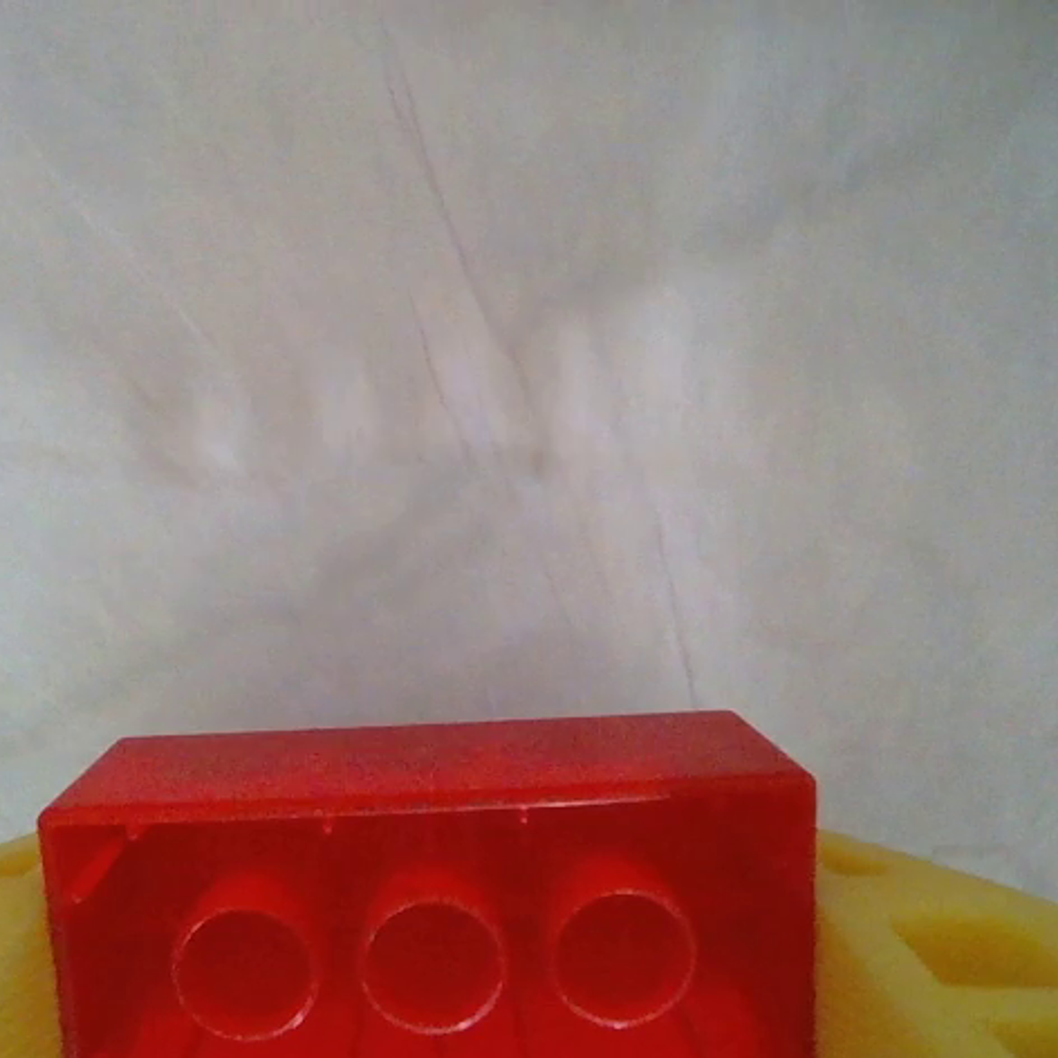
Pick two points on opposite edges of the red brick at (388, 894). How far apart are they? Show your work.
Real size ≈ 6.4 cm
Opposite edges: (45, 894), (814, 894)
Apparent size = 814 - 45 = 769 px
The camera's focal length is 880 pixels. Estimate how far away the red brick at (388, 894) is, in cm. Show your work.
Depth = focal length × real size / apparent size = 880 × 6.4 / 769 = 7.3 cm
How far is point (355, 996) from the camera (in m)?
0.073
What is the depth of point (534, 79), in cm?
11.6
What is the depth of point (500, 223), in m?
0.116
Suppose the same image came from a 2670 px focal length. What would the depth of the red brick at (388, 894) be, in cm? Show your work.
Depth = focal length × real size / apparent size = 2670 × 6.4 / 769 = 22.2 cm
